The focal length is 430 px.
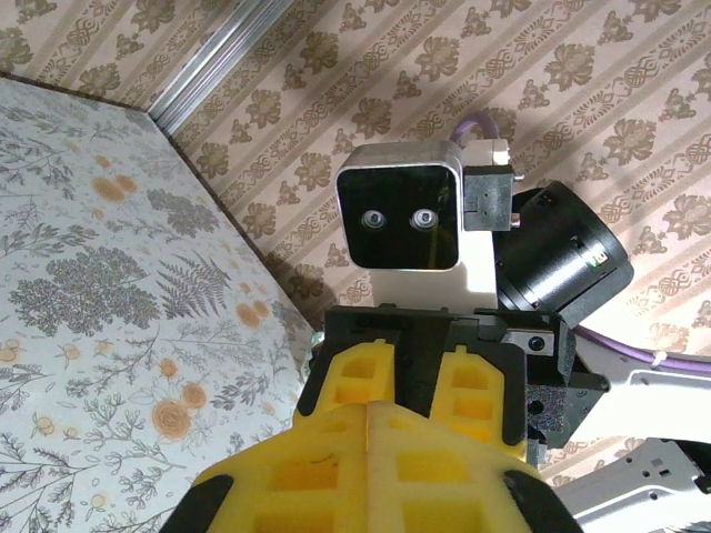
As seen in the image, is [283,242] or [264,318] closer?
[264,318]

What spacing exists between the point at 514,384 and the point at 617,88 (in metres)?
0.671

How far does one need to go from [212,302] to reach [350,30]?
1.593 ft

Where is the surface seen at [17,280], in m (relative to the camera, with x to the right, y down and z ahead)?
(-0.295, 0.011, 0.369)

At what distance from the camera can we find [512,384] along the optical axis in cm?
12.8

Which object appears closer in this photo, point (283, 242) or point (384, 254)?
point (384, 254)

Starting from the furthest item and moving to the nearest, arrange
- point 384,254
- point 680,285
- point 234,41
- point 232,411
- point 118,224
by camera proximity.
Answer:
point 234,41 → point 680,285 → point 118,224 → point 232,411 → point 384,254

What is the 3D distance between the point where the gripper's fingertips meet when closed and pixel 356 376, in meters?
0.051

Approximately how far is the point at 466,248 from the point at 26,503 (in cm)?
32.6

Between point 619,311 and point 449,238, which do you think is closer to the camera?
point 449,238

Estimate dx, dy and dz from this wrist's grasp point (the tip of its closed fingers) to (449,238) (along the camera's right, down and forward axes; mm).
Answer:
(30, -44, 58)

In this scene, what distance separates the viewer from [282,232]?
78.5cm

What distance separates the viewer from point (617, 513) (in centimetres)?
37.4

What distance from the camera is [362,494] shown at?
5.9 centimetres

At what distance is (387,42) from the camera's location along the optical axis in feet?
2.260

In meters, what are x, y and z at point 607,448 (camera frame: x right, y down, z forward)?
(0.390, 0.285, 0.675)

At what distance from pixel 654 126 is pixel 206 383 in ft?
2.304

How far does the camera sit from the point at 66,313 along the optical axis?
387 mm

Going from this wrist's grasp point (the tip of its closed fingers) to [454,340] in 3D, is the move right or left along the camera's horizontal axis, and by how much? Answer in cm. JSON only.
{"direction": "right", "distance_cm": 3.1}

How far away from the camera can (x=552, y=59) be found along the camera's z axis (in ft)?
2.106

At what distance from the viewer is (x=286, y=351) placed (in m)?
0.628

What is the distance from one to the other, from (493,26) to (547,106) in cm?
14.6

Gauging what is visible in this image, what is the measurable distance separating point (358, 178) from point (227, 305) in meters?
0.480

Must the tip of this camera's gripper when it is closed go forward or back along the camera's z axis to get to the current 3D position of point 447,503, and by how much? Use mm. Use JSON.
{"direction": "back", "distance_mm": 35}

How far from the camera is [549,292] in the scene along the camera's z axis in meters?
0.220

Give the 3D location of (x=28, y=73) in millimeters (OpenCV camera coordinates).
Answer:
(-427, -250, 553)

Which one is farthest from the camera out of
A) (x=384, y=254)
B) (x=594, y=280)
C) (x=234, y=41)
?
(x=234, y=41)
